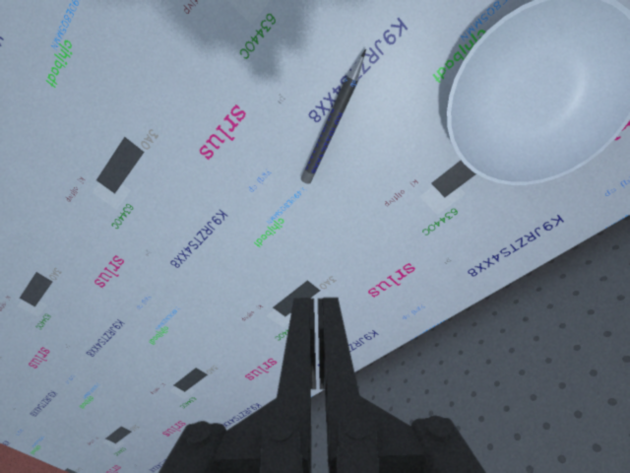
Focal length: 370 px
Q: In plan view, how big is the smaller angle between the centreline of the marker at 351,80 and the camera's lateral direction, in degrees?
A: around 67°
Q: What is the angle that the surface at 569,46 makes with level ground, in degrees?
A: around 22°
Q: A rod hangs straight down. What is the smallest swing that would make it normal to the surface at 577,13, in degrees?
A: around 47°
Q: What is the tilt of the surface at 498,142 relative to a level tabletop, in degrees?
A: around 25°
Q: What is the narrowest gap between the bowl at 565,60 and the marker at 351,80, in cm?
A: around 7.3cm
